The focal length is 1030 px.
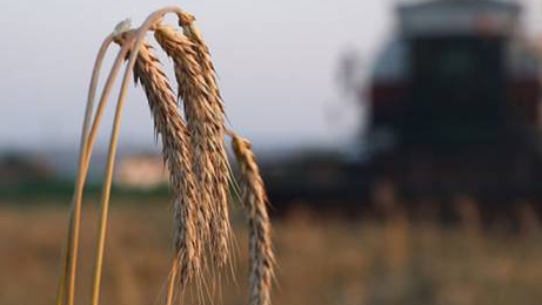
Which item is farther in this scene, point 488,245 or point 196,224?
point 488,245

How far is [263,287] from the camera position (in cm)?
101

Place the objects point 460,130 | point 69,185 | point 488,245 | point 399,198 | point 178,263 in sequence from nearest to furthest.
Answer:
point 178,263
point 488,245
point 399,198
point 460,130
point 69,185

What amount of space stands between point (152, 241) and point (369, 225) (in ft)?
9.37

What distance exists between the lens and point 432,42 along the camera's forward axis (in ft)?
55.5

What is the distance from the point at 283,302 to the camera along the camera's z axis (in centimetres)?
827

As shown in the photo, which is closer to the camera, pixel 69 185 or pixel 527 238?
pixel 527 238

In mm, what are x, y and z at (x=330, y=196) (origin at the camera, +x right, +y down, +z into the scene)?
(822, 605, 14166)

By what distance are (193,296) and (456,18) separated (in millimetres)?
17150

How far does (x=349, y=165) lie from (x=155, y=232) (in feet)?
10.8

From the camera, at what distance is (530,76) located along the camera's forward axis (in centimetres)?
1679

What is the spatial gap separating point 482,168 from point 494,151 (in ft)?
1.03

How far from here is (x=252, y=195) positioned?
3.37ft

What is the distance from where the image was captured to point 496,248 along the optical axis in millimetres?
11351

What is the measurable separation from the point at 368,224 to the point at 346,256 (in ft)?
10.5

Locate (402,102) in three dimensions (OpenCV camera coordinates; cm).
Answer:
(214, -81, 1681)

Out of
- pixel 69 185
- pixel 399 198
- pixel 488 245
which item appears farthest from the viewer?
pixel 69 185

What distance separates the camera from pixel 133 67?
0.92 metres

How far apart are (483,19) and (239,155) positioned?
55.1ft

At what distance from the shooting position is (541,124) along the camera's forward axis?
1699 centimetres

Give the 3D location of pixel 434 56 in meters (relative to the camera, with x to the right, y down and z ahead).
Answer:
(2.65, -1.55, 16.81)

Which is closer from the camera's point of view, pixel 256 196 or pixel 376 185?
pixel 256 196

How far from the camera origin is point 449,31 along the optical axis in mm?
17376
